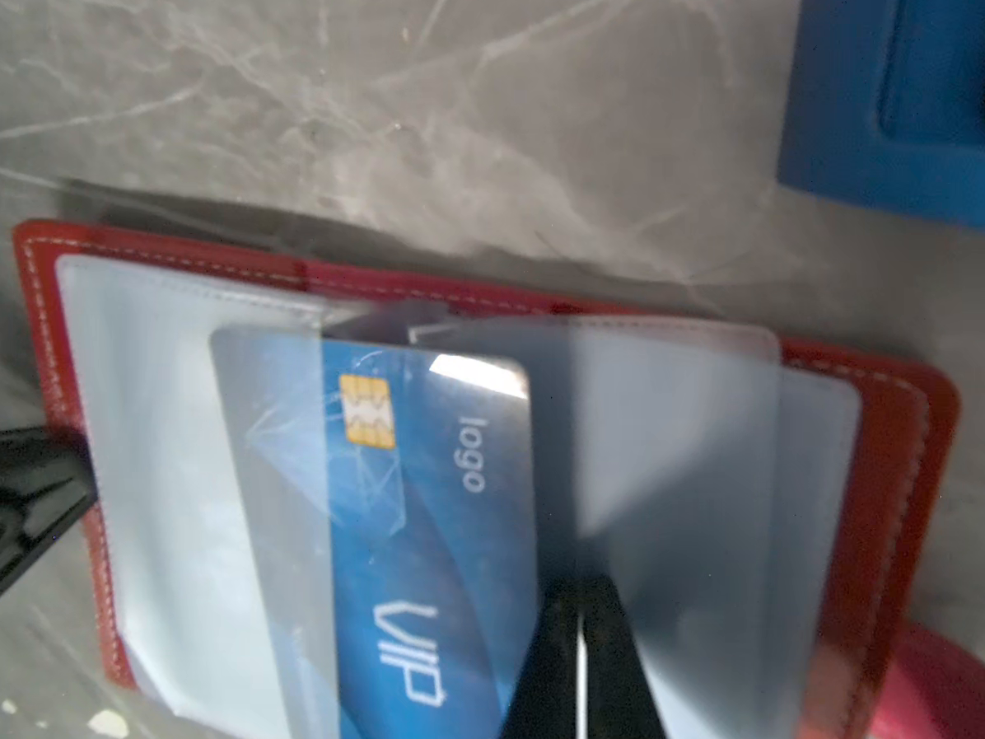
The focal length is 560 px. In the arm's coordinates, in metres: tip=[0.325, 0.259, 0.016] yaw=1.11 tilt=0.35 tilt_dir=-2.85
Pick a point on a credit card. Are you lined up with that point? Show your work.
Credit card: at (433, 541)
Going straight down, the gripper lands at: (570, 586)
Error right in the picture: about -0.021 m
Error up in the picture: about 0.013 m
Picture right, in the arm's axes = (cos(yaw), sin(yaw)) = (cos(1.11), sin(1.11)) = (0.445, 0.896)
Picture up, in the arm's axes = (-sin(yaw), cos(yaw)) = (-0.896, 0.445)
Move = error right * picture right + error up * picture up = -0.021 * (0.445, 0.896) + 0.013 * (-0.896, 0.445) = (-0.021, -0.013) m
Target = tip + move = (0.325, 0.259) + (-0.021, -0.013) = (0.304, 0.246) m
Distance to move = sqrt((-0.021)^2 + (-0.013)^2) = 0.025 m
Lined up (within 0.02 m)? 0.025 >= 0.02, so no
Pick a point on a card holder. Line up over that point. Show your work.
Card holder: at (902, 497)
Going straight down, the gripper lands at: (570, 586)
Error right in the picture: about 0.049 m
Error up in the picture: about 0.027 m
Picture right, in the arm's axes = (cos(yaw), sin(yaw)) = (cos(1.11), sin(1.11)) = (0.445, 0.896)
Picture up, in the arm's axes = (-sin(yaw), cos(yaw)) = (-0.896, 0.445)
Move = error right * picture right + error up * picture up = 0.049 * (0.445, 0.896) + 0.027 * (-0.896, 0.445) = (-0.002, 0.056) m
Target = tip + move = (0.325, 0.259) + (-0.002, 0.056) = (0.323, 0.315) m
Distance to move = sqrt((-0.002)^2 + 0.056^2) = 0.056 m
Lined up before the move (within 0.02 m)? 0.056 >= 0.02, so no
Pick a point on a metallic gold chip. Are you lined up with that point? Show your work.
Metallic gold chip: at (366, 413)
Going straight down, the gripper lands at: (570, 586)
Error right in the picture: about -0.031 m
Error up in the picture: about 0.034 m
Picture right, in the arm's axes = (cos(yaw), sin(yaw)) = (cos(1.11), sin(1.11)) = (0.445, 0.896)
Picture up, in the arm's axes = (-sin(yaw), cos(yaw)) = (-0.896, 0.445)
Move = error right * picture right + error up * picture up = -0.031 * (0.445, 0.896) + 0.034 * (-0.896, 0.445) = (-0.044, -0.013) m
Target = tip + move = (0.325, 0.259) + (-0.044, -0.013) = (0.281, 0.246) m
Distance to move = sqrt((-0.044)^2 + (-0.013)^2) = 0.046 m
Lined up (within 0.02 m)? 0.046 >= 0.02, so no
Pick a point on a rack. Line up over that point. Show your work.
Rack: at (854, 69)
Going straight down, the gripper lands at: (570, 586)
Error right in the picture: about 0.034 m
Error up in the picture: about 0.080 m
Picture right, in the arm's axes = (cos(yaw), sin(yaw)) = (cos(1.11), sin(1.11)) = (0.445, 0.896)
Picture up, in the arm's axes = (-sin(yaw), cos(yaw)) = (-0.896, 0.445)
Move = error right * picture right + error up * picture up = 0.034 * (0.445, 0.896) + 0.080 * (-0.896, 0.445) = (-0.057, 0.066) m
Target = tip + move = (0.325, 0.259) + (-0.057, 0.066) = (0.268, 0.325) m
Distance to move = sqrt((-0.057)^2 + 0.066^2) = 0.087 m
Lined up before the move (within 0.02 m)? 0.087 >= 0.02, so no
